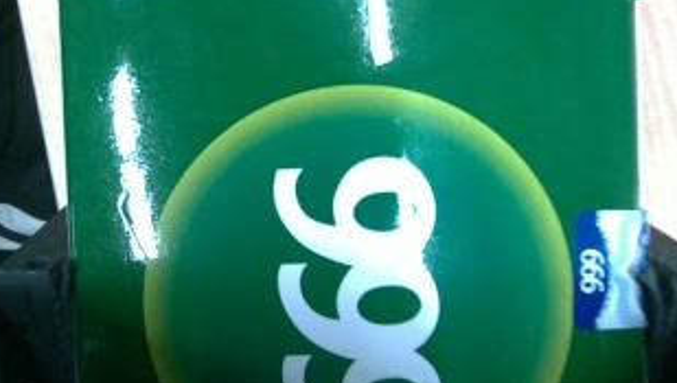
Where in the image can you see the green box?
=> (351, 193)
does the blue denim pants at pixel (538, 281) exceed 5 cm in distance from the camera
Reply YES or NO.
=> I don't see any blue denim pants in this image.
Work out how far pixel (112, 134) is from the camera's viewpoint. Answer in centimeters. Tell me briefly.
=> The depth is 6.4 cm.
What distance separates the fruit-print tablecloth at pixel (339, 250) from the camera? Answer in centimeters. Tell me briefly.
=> I don't see any fruit-print tablecloth in this image.
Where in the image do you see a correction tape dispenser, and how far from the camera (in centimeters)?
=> I don't see the correction tape dispenser anywhere in the frame.
